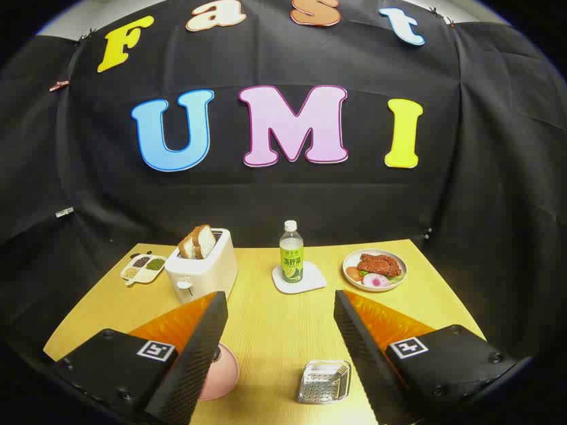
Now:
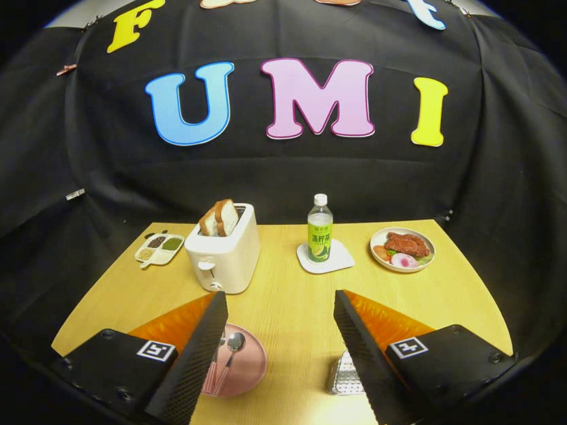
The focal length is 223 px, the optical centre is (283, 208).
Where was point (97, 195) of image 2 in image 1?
[85, 214]
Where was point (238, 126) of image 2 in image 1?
[217, 153]
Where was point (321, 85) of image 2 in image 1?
[295, 112]
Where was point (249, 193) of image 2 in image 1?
[226, 218]
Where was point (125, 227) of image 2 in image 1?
[112, 247]
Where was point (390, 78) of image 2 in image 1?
[364, 102]
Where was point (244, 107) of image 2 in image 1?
[223, 134]
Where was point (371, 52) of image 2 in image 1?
[346, 75]
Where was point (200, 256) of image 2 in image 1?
[178, 276]
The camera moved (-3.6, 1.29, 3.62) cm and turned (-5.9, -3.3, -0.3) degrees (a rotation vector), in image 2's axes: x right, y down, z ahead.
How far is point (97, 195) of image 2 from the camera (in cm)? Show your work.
Match in image 1: (85, 214)
Lens distortion: too large to triangulate
Depth by eye ≈ 77.7 cm
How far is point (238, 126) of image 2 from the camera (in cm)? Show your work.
Match in image 1: (217, 153)
Lens distortion: too large to triangulate
Depth by eye ≈ 63.2 cm
